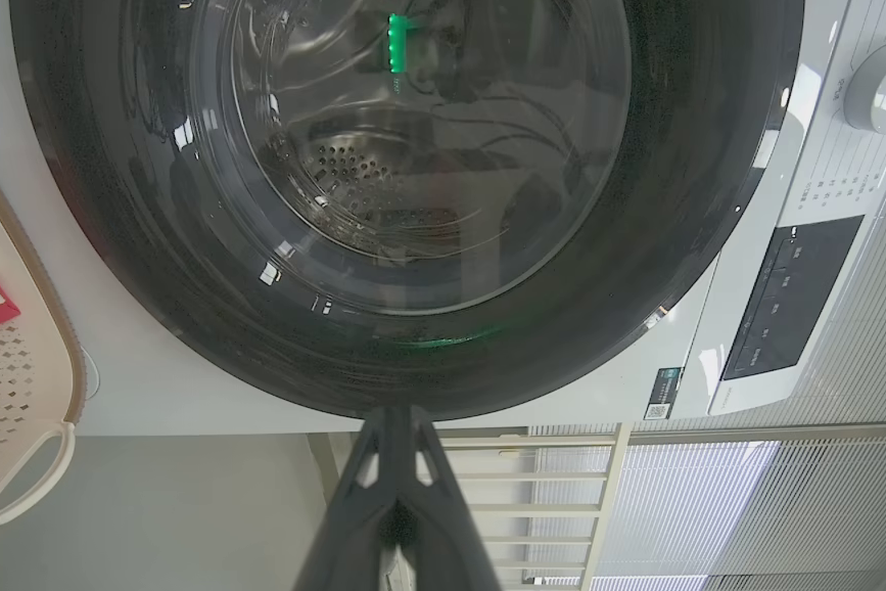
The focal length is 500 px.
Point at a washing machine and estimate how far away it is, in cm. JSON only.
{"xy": [479, 199], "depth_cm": 40.9}
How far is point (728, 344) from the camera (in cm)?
44.0
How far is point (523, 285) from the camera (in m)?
0.395
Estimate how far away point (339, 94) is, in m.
0.387
